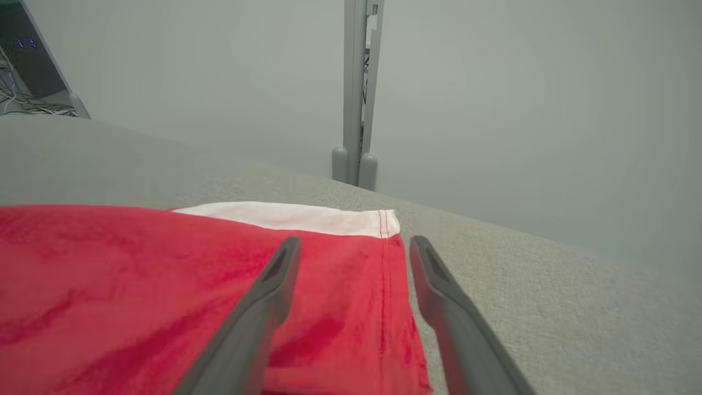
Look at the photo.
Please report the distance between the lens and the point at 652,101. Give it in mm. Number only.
363
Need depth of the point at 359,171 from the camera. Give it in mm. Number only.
657
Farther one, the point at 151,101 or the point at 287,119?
point at 151,101
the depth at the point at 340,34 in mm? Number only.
482
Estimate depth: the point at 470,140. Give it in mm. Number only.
503
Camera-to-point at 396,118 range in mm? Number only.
536
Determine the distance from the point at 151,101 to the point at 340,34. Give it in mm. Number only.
617
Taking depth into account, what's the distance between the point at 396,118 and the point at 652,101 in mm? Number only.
385
